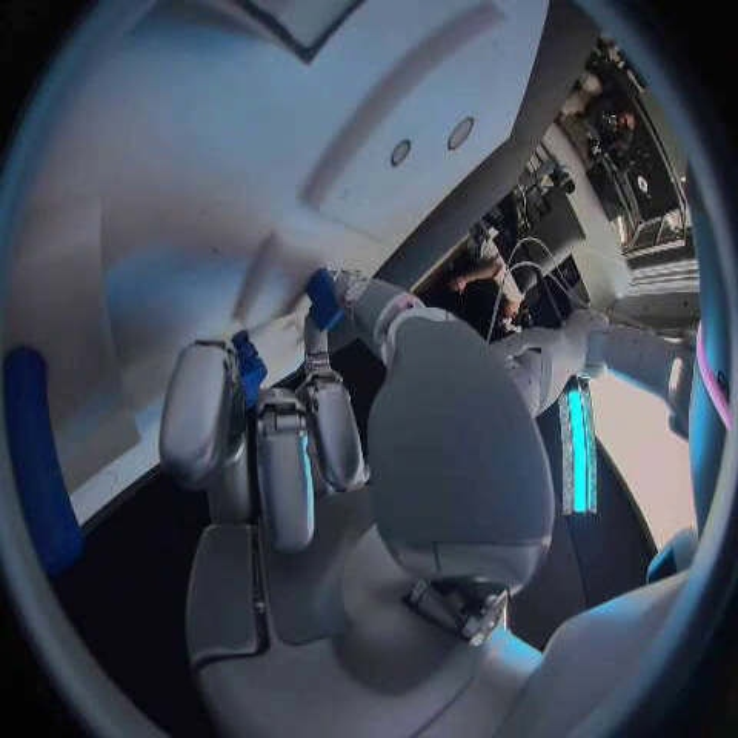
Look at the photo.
In camera coordinates, the point at (346, 232) has a depth of 4.6 inches.
The point at (354, 163) has a depth from the camera of 2.8 inches.
Measured from the camera, the point at (348, 257) is 5.6 inches away.
Looking through the camera, the point at (360, 157) is about 2.7 inches away.
The point at (412, 160) has a depth from the camera of 3.5 inches.
Measured point to point, the point at (354, 163) and the point at (412, 160) are 1.7 inches apart.
Between the point at (271, 192) and the point at (289, 295), the one that comes first in depth is the point at (271, 192).
